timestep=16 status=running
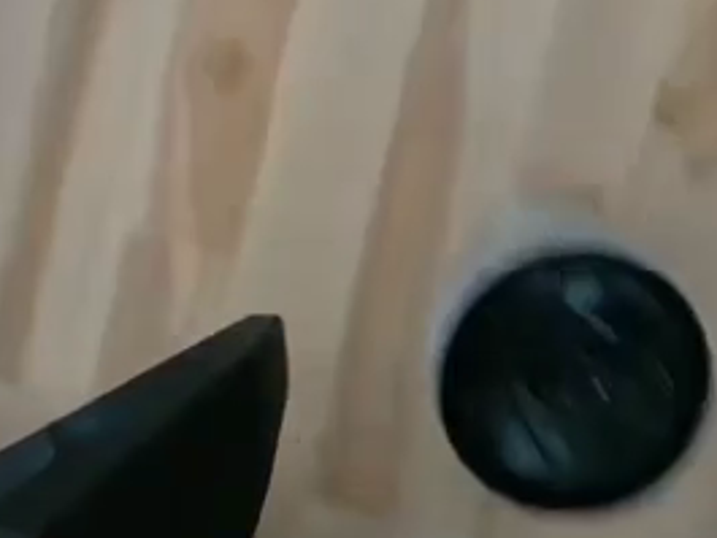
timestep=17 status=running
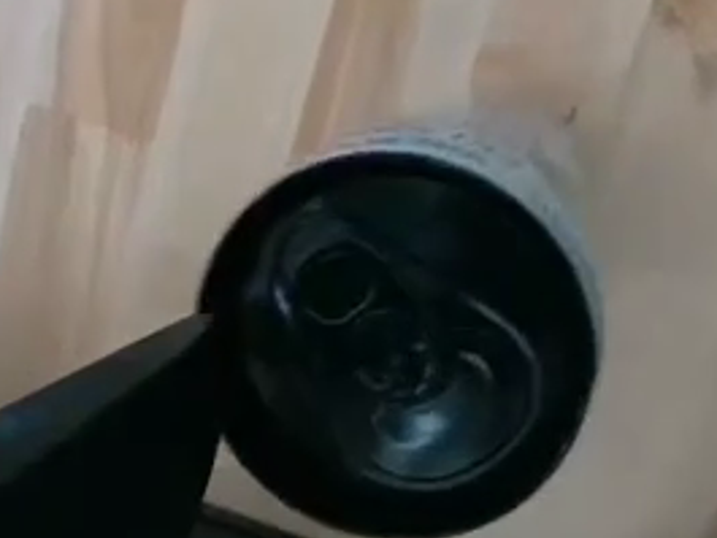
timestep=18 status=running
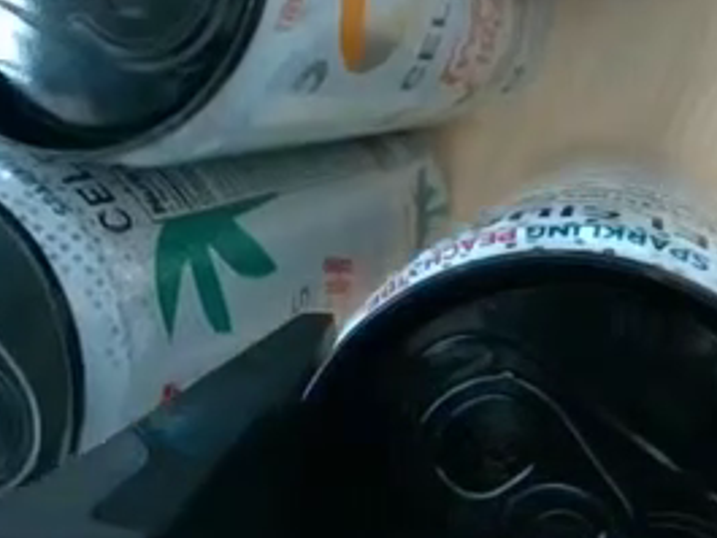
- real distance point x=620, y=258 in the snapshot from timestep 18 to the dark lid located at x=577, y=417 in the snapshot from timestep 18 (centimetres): 1.5
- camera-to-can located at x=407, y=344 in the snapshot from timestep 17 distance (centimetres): 11.8
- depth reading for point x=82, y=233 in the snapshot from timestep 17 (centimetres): 30.1
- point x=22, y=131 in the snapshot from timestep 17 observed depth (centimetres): 29.6
